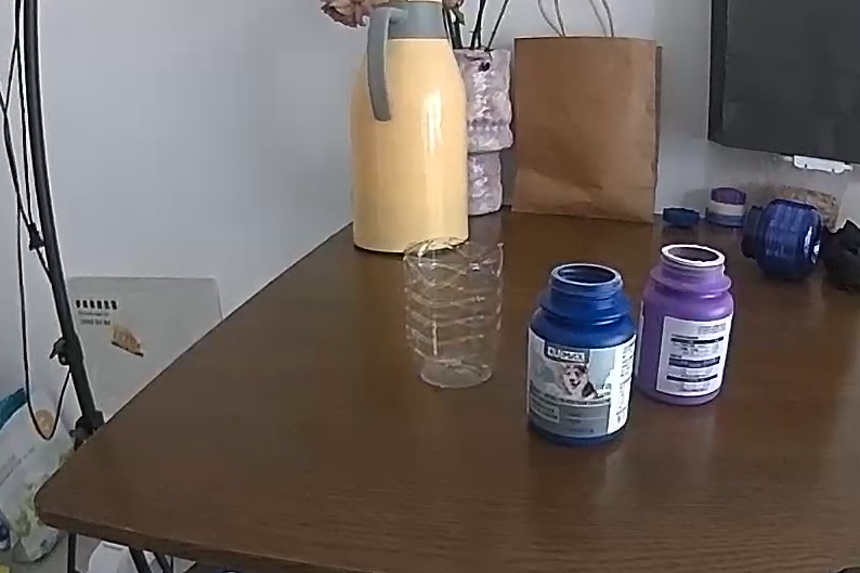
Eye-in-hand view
Tapping the cup at x=453, y=314 on its right side as the camera sees it: will that move the cup at x=453, y=314 away from the purple bottle at x=686, y=336?
Answer:
yes
In a mirrored copy of this image, which would be further left, the tall yellow jug at x=407, y=133 or the purple bottle at x=686, y=336?
Answer:
the purple bottle
Which thirds line could the blue bottle at x=580, y=366 reach without crossing the centre of the frame: right or left?
Answer:
right
To shift a zoomed-in viewing window from the blue bottle at x=580, y=366 over to the tall yellow jug at x=407, y=133, would the window move left or right?
Answer:
left
Suppose a depth sensor's output is colored so far things are bright and near things are dark. Which of the tall yellow jug at x=407, y=133 or the cup at x=453, y=314 shows up darker?
Answer:
the cup
